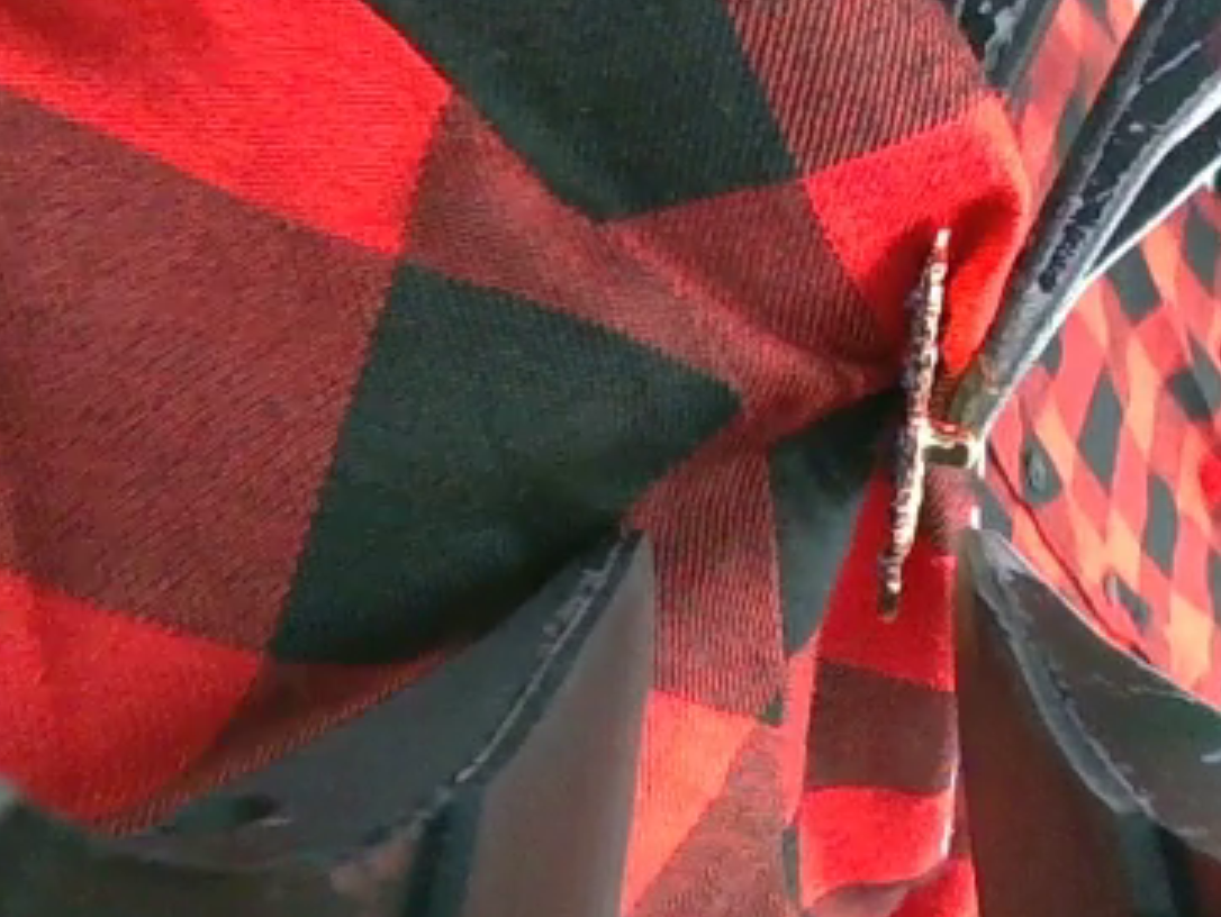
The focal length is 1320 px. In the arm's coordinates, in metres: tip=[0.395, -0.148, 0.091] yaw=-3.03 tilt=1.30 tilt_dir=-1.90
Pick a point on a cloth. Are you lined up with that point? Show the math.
Cloth: at (426, 116)
Going straight down, the gripper lands at: (776, 567)
Gap right in the image ≈ -0.047 m
Gap up in the image ≈ 0.040 m
Image right, in the arm's axes = (cos(yaw), sin(yaw)) = (cos(-3.03), sin(-3.03)) = (-0.994, -0.111)
Image up, in the arm's axes = (-sin(yaw), cos(yaw)) = (0.111, -0.994)
Move = gap right * image right + gap up * image up = -0.047 * (-0.994, -0.111) + 0.040 * (0.111, -0.994) = (0.051, -0.035) m
Goal = tip + move = (0.395, -0.148) + (0.051, -0.035) = (0.446, -0.183) m
Distance to move = sqrt(0.051^2 + (-0.035)^2) = 0.062 m
Lined up (within 0.02 m)? 0.062 >= 0.02, so no
